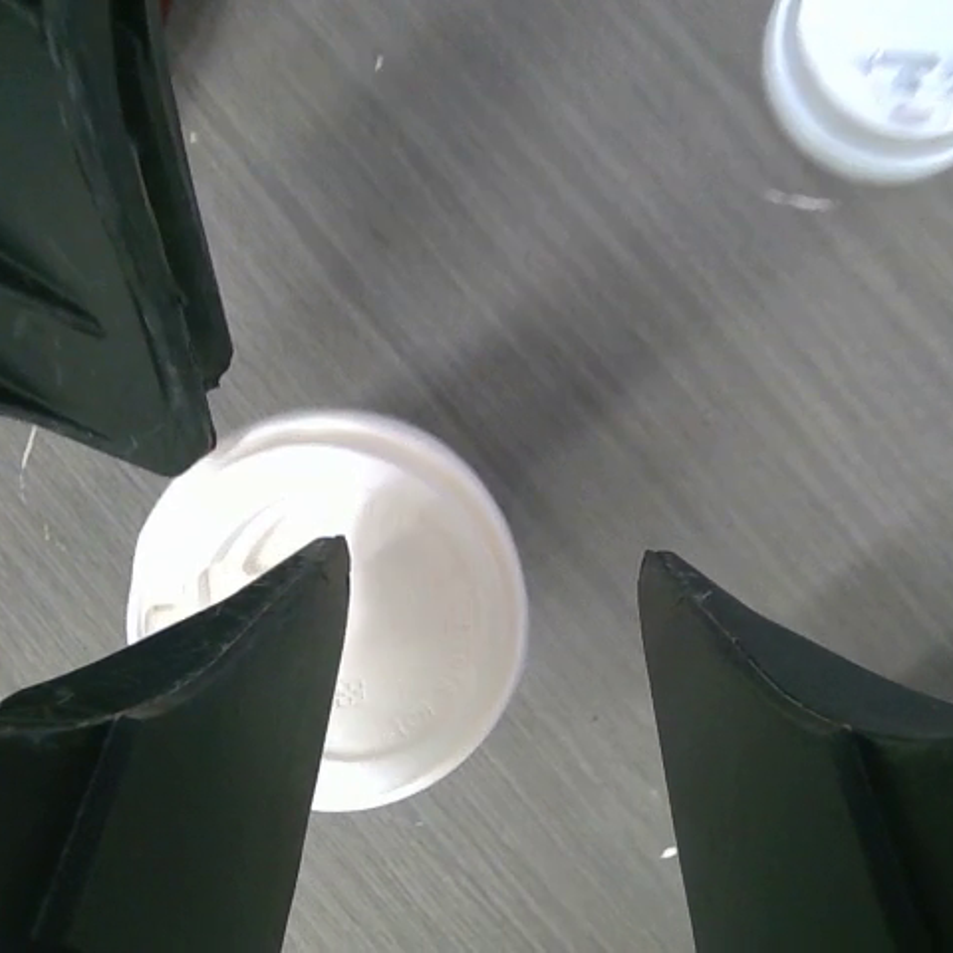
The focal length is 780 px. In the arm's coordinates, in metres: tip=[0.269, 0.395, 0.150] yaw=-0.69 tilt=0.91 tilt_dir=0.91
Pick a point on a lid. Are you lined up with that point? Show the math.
Lid: pixel (910, 68)
Where the gripper would land if it went straight down: (494, 563)
Gap right in the picture ≈ 0.133 m
Gap up in the picture ≈ 0.161 m
Picture right, in the arm's axes = (cos(yaw), sin(yaw)) = (cos(-0.69), sin(-0.69)) = (0.771, -0.637)
Picture up, in the arm's axes = (-sin(yaw), cos(yaw)) = (0.637, 0.771)
Move = gap right * picture right + gap up * picture up = 0.133 * (0.771, -0.637) + 0.161 * (0.637, 0.771) = (0.205, 0.039) m
New position = tip + move = (0.269, 0.395) + (0.205, 0.039) = (0.474, 0.434) m
Length of the move = sqrt(0.205^2 + 0.039^2) = 0.209 m
Lined up (within 0.02 m)? 0.209 >= 0.02, so no
